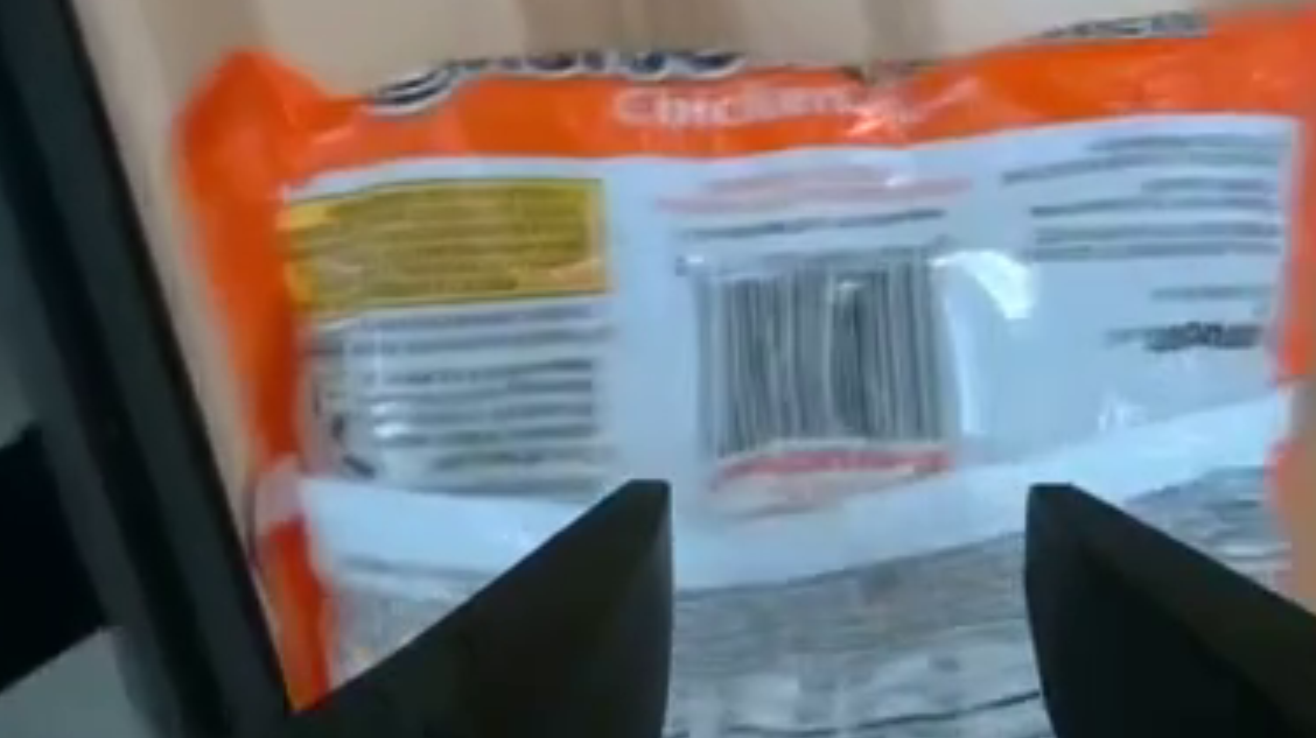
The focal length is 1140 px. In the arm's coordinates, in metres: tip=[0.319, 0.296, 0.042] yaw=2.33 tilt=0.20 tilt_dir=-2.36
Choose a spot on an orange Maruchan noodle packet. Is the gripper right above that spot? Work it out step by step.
Orange Maruchan noodle packet: at (817, 369)
Spot straight below the gripper: (837, 459)
Error right in the image ≈ -0.003 m
Error up in the image ≈ 0.011 m
Image right, in the arm's axes = (cos(yaw), sin(yaw)) = (cos(2.33), sin(2.33)) = (-0.688, 0.725)
Image up, in the arm's axes = (-sin(yaw), cos(yaw)) = (-0.725, -0.688)
Move = error right * image right + error up * image up = -0.003 * (-0.688, 0.725) + 0.011 * (-0.725, -0.688) = (-0.006, -0.010) m
New position = tip + move = (0.319, 0.296) + (-0.006, -0.010) = (0.313, 0.286) m
Distance to move = sqrt((-0.006)^2 + (-0.010)^2) = 0.012 m
Lined up (within 0.02 m)? 0.012 < 0.02, so yes
